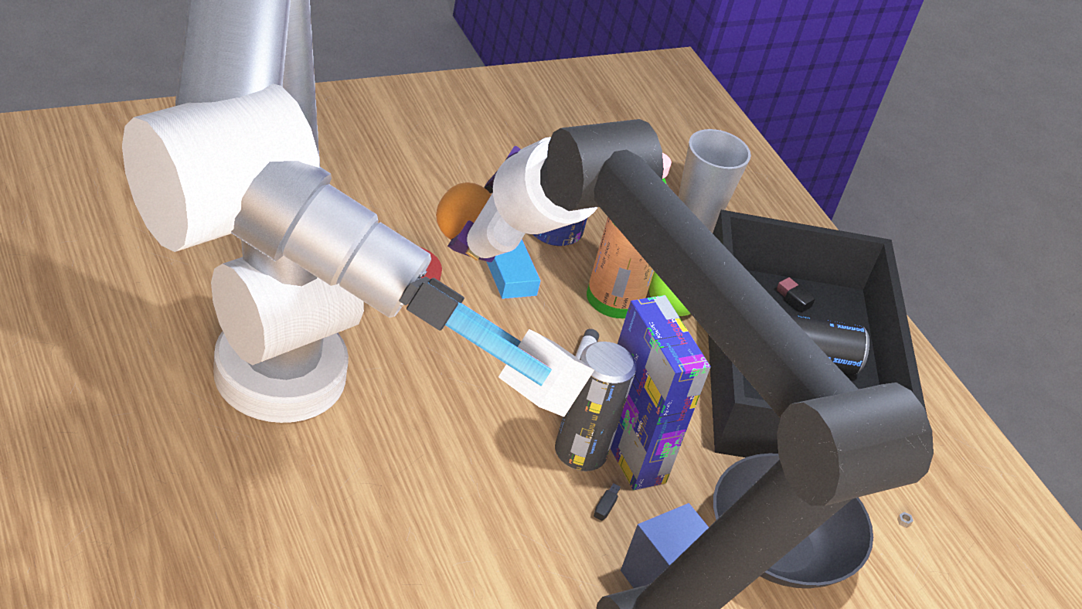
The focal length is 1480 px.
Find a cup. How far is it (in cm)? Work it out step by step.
Position in the image: (712, 173)
Edge pixels: (685, 165), (734, 190)
Apparent size = sqrt((734 - 685)^2 + (190 - 165)^2) = 55 px
Real size ≈ 6.3 cm
Distance = focal length * real size / apparent size = 1480 * 6.3 / 55 = 169.5 cm
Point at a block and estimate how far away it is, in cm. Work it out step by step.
Position in the image: (515, 273)
Edge pixels: (495, 282), (533, 265)
Apparent size = sqrt((533 - 495)^2 + (282 - 265)^2) = 42 px
Real size ≈ 4.6 cm
Distance = focal length * real size / apparent size = 1480 * 4.6 / 42 = 162.1 cm
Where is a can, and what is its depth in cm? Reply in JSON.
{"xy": [596, 407], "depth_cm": 137.5}
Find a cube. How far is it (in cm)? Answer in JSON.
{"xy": [557, 381], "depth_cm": 105.2}
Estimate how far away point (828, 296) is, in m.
1.701
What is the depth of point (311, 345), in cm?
139.4
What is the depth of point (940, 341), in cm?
263.0
